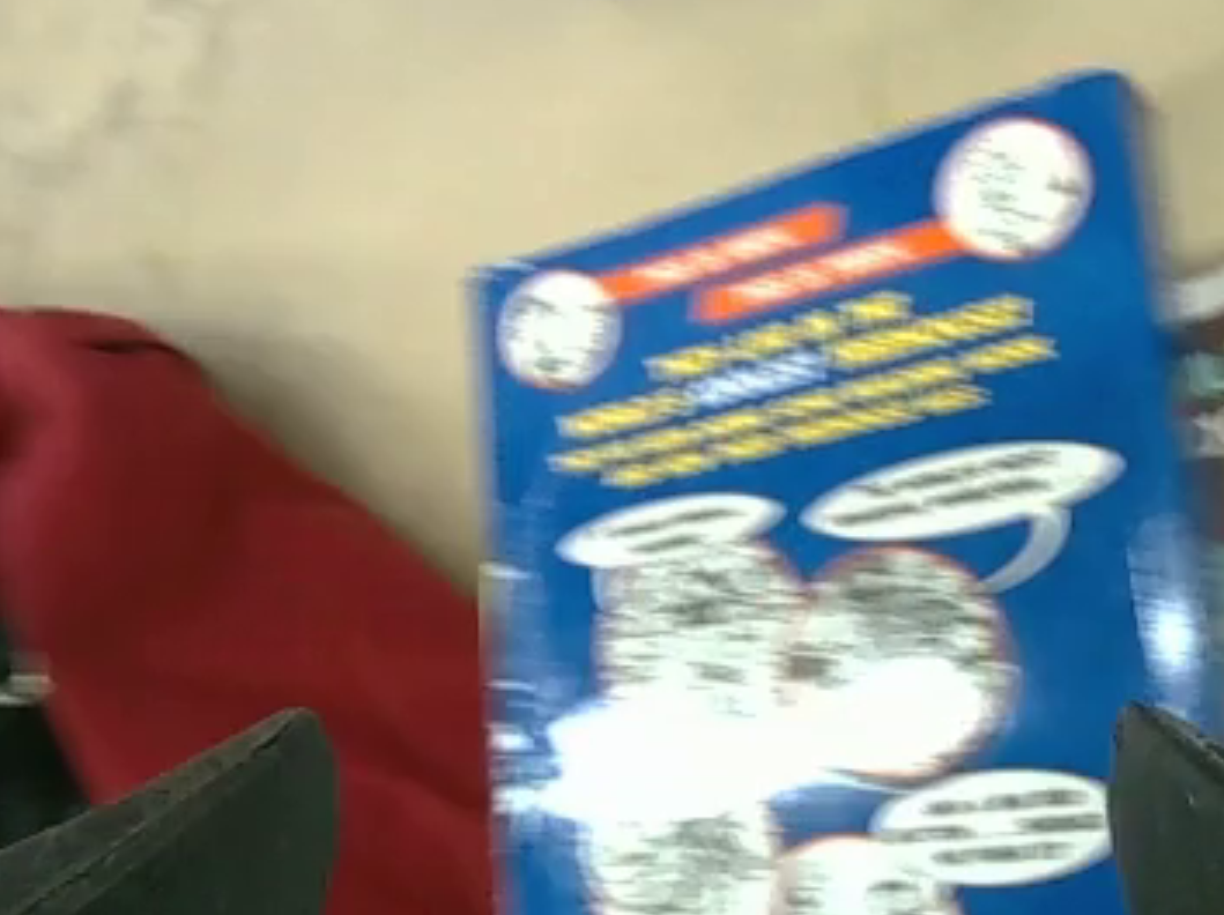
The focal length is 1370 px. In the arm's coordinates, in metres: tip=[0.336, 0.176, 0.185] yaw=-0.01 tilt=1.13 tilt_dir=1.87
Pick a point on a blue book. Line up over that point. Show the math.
Blue book: pixel (847, 767)
Where the gripper would land: (980, 759)
Error right in the image: about -0.023 m
Error up in the image: about -0.001 m
Image right, in the arm's axes = (cos(yaw), sin(yaw)) = (cos(-0.01), sin(-0.01)) = (1.000, -0.010)
Image up, in the arm's axes = (-sin(yaw), cos(yaw)) = (0.010, 1.000)
Move = error right * image right + error up * image up = -0.023 * (1.000, -0.010) + (-0.001) * (0.010, 1.000) = (-0.023, -0.001) m
New position = tip + move = (0.336, 0.176) + (-0.023, -0.001) = (0.313, 0.175) m
Distance to move = sqrt((-0.023)^2 + (-0.001)^2) = 0.023 m
Already lined up (within 0.02 m)? 0.023 >= 0.02, so no
